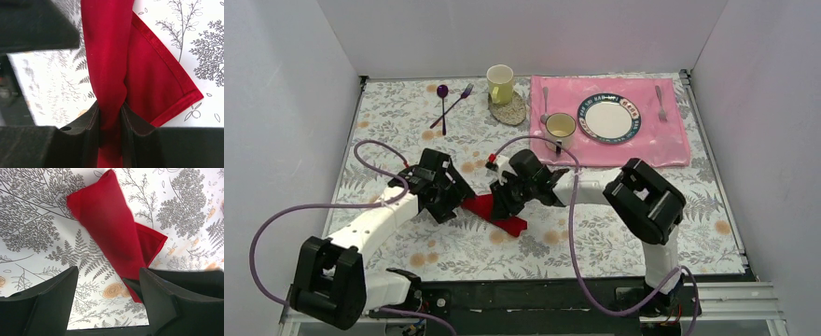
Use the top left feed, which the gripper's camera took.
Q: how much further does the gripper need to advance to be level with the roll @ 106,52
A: 1.8 centimeters
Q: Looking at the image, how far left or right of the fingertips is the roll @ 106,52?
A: 0.3 centimeters left
